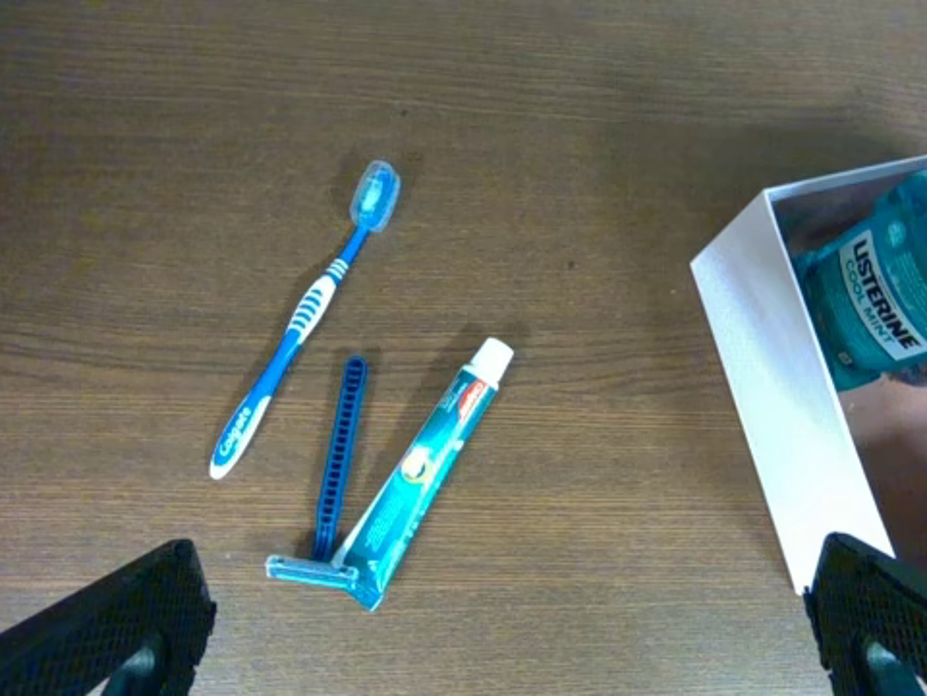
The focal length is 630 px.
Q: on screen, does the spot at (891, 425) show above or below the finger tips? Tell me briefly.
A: The spot at (891, 425) appears above the finger tips in the photo.
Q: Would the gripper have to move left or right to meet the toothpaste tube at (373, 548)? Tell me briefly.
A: Left!
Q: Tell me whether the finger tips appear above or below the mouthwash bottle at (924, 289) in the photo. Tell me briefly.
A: The finger tips appear below the mouthwash bottle at (924, 289) in the photo.
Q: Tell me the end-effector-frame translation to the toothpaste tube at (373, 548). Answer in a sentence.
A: Move the gripper 6.8 cm left, 14.9 cm down and 16.0 cm forward.
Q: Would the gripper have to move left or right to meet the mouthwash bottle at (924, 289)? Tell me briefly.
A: Right!
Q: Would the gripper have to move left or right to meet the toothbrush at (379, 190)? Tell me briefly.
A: Left!
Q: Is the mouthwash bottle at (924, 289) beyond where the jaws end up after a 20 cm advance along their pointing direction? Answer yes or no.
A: no
